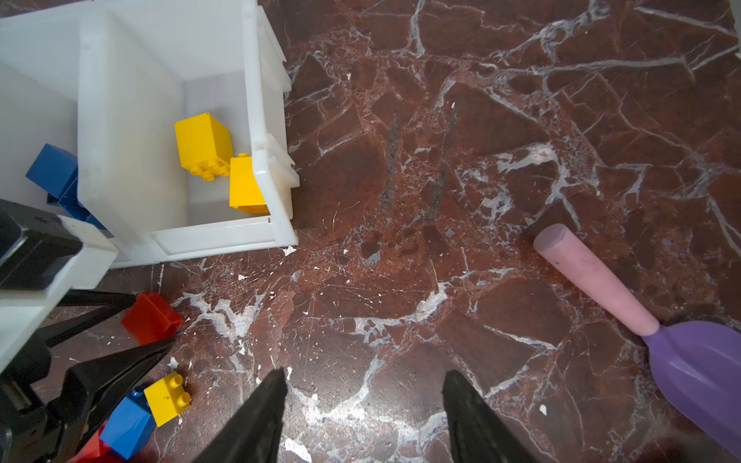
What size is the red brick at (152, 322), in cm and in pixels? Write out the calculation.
True size ≈ 4.2 cm
Edges: (134, 303), (168, 338)
Apparent size = √((168 − 134)² + (338 − 303)²) = 49 px
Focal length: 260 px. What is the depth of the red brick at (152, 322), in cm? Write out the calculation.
Distance from the camera = focal length × true size ÷ apparent size = 260 × 4.2 ÷ 49 = 22.3 cm
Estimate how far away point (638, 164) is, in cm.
22.2
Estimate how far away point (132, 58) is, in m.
0.206
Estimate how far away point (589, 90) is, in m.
0.232
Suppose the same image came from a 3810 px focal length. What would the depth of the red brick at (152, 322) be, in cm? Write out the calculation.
Distance from the camera = focal length × true size ÷ apparent size = 3810 × 4.2 ÷ 49 = 326.6 cm
